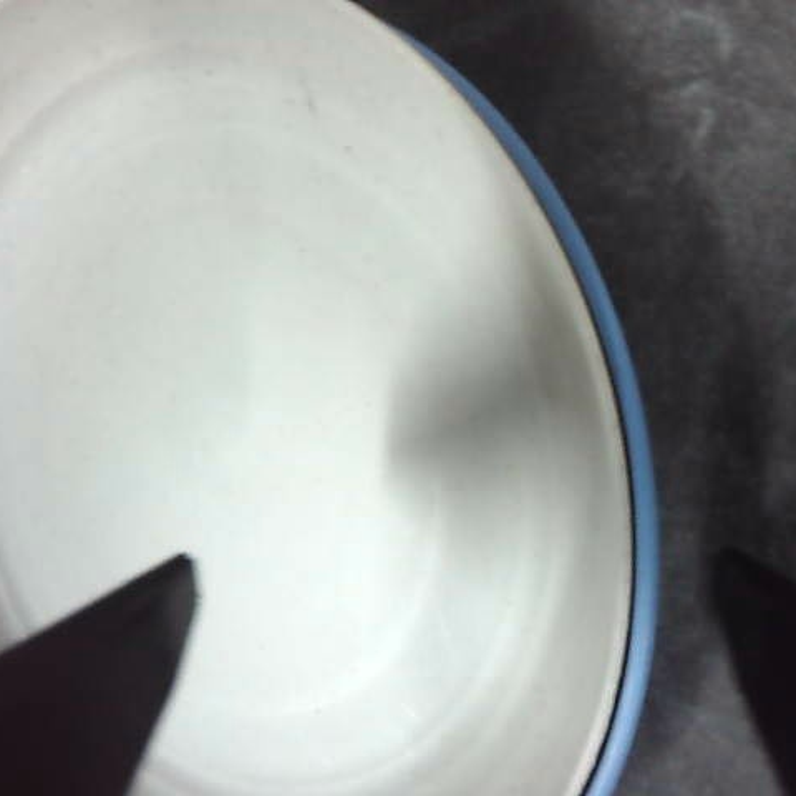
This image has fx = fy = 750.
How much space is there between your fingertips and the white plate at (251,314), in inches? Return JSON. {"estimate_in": 3.2}
